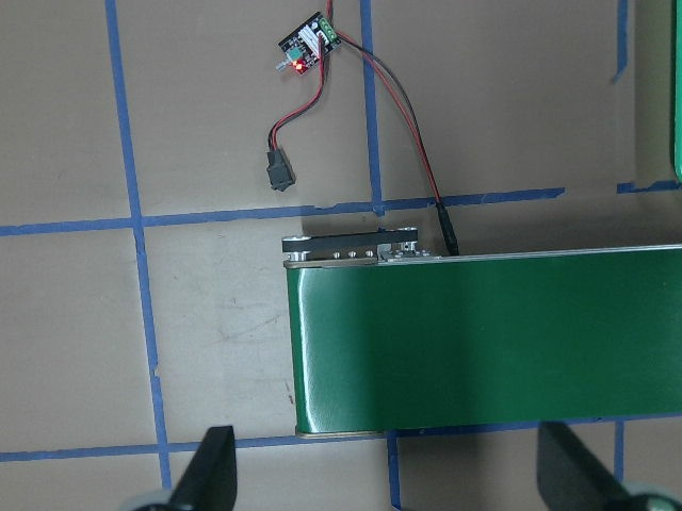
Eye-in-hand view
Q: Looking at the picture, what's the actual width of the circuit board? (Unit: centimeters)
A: About 3.3 centimetres.
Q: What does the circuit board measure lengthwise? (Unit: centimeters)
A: About 5.2 centimetres.
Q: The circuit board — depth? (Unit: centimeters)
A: About 46.6 centimetres.
